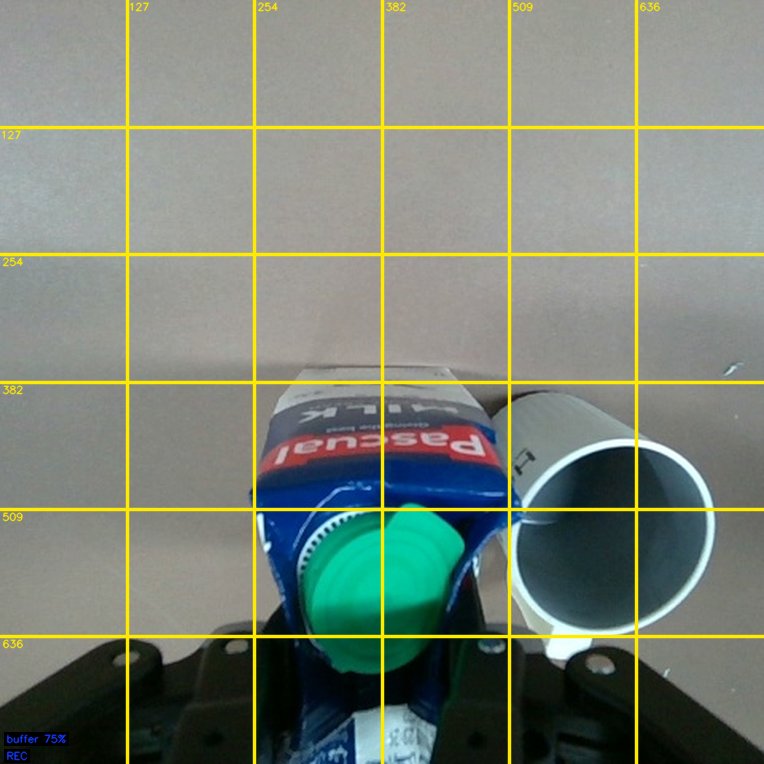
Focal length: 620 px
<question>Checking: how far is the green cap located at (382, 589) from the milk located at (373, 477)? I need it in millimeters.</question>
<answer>About 23 mm.</answer>
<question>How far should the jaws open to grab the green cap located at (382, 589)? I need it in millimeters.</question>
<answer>About 29 mm.</answer>
